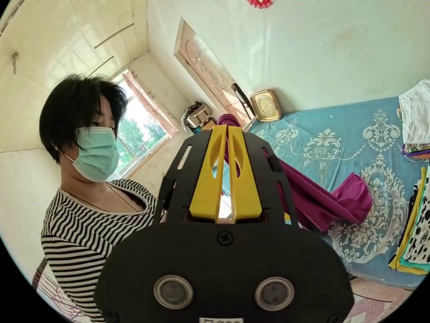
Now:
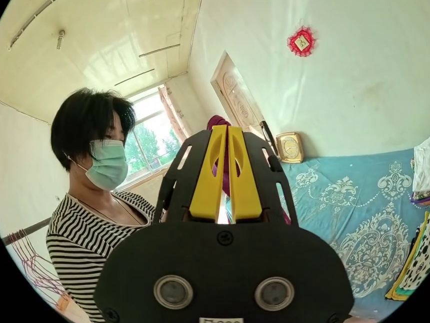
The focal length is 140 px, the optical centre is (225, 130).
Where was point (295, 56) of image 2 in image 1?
[255, 9]
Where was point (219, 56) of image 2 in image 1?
[177, 25]
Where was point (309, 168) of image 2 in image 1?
[288, 123]
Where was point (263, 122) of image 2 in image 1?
[234, 85]
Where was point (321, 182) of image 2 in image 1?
[302, 137]
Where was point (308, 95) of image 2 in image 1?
[276, 48]
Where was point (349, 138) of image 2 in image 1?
[325, 89]
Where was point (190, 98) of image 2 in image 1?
[158, 76]
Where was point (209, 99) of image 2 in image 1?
[177, 73]
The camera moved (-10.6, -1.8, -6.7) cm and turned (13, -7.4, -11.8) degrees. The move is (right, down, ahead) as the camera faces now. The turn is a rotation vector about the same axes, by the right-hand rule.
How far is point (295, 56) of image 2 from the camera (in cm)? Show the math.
Same point in image 1: (255, 9)
Lens distortion: too large to triangulate
Estimated depth: about 121.7 cm
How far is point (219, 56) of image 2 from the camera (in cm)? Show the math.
Same point in image 1: (177, 25)
Lens distortion: too large to triangulate
Estimated depth: about 244.6 cm
